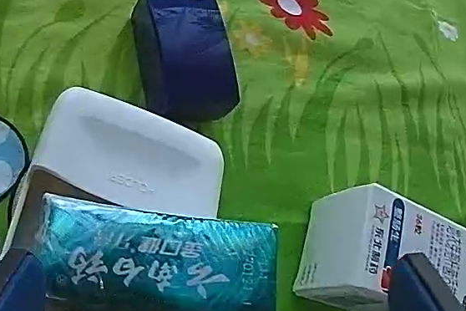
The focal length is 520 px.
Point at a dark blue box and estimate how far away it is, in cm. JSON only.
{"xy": [186, 52], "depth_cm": 18.5}
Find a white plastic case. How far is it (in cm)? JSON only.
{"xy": [132, 160], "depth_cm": 16.0}
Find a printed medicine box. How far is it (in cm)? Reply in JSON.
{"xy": [378, 257], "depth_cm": 17.3}
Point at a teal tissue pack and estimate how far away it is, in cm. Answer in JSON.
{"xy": [161, 274], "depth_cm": 13.5}
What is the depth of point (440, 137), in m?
0.268
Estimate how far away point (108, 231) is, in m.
0.137
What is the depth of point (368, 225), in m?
0.176
